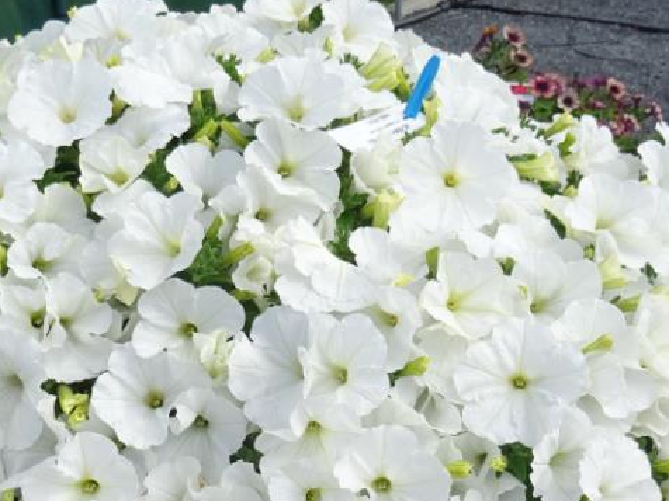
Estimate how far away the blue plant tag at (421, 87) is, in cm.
149.3
